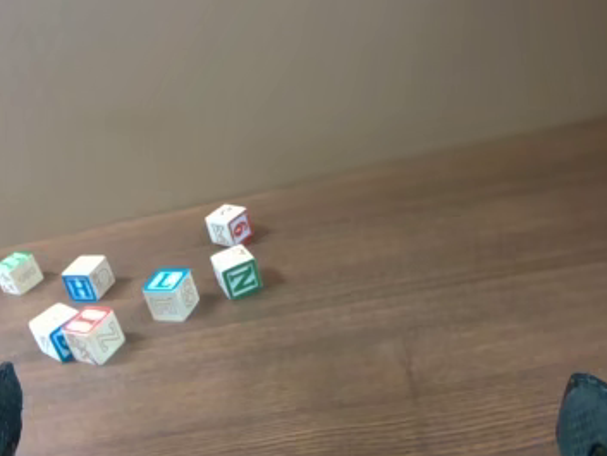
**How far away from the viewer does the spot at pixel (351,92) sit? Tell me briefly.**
The camera is 60.1 centimeters from the spot at pixel (351,92).

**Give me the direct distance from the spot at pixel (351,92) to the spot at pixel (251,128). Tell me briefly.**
Roughly 11.6 centimeters.

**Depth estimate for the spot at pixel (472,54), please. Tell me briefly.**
I'd say 59.0 centimeters.

